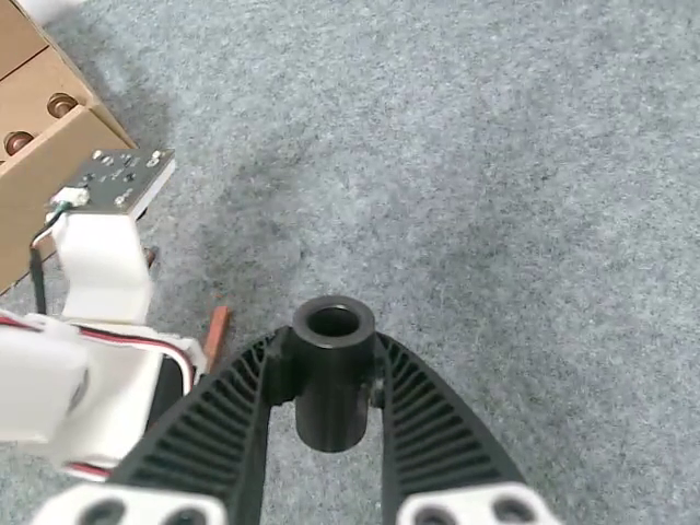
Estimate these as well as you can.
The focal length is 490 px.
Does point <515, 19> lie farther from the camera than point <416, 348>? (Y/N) Y
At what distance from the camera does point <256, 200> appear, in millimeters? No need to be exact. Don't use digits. Three hundred sixteen millimetres
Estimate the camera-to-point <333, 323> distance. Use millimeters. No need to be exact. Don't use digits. One hundred twenty-six millimetres
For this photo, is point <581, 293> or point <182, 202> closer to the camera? Point <581, 293>
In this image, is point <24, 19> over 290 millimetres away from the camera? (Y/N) Y
